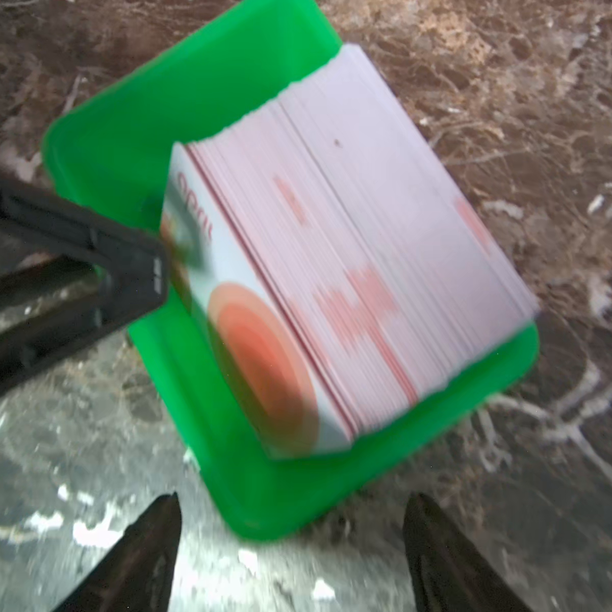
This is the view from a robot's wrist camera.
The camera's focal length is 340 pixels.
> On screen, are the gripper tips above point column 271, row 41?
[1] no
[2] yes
1
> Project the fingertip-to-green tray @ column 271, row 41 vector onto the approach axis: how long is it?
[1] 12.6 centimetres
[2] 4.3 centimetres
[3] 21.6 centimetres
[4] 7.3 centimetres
4
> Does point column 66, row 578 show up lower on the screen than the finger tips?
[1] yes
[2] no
1
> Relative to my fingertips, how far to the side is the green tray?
Left by 0.7 centimetres
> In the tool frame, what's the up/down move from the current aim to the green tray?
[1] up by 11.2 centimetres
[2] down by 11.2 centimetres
1
